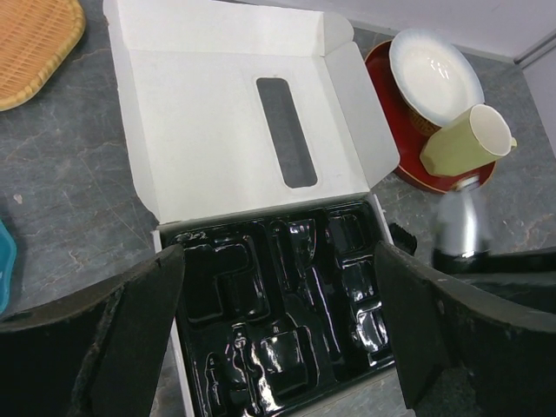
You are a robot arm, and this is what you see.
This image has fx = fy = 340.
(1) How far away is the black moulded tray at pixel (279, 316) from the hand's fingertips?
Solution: 22.7 cm
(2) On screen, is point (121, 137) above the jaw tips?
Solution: yes
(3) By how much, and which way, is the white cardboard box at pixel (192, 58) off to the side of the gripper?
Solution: left 10.4 cm
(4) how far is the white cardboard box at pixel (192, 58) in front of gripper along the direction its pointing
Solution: 31.1 cm
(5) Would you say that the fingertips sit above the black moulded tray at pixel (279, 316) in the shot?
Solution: yes
